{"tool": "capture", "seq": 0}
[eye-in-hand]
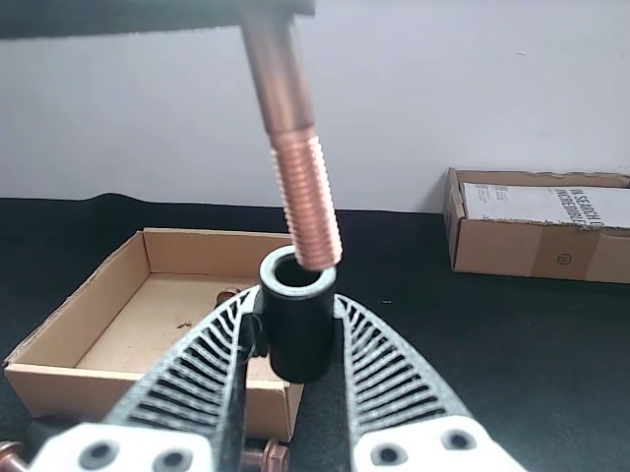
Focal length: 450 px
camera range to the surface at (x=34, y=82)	46.4 cm
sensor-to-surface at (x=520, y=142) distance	42.7 cm
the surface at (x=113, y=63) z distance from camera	44.4 cm
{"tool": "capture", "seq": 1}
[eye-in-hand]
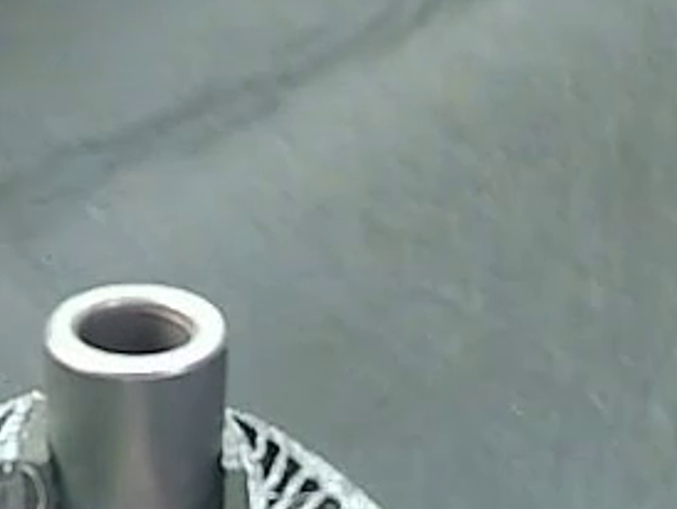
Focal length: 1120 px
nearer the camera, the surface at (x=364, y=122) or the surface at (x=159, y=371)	the surface at (x=159, y=371)
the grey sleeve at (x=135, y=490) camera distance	11.4 cm
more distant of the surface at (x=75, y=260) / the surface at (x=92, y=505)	the surface at (x=75, y=260)
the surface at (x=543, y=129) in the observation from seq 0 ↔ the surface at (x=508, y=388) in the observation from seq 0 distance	25.7 cm
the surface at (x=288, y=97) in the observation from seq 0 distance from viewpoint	7.8 cm
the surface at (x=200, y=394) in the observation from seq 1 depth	11.4 cm
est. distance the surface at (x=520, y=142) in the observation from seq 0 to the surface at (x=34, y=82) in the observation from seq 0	49.1 cm
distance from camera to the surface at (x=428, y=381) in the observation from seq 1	28.8 cm
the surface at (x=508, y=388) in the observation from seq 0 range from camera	27.2 cm
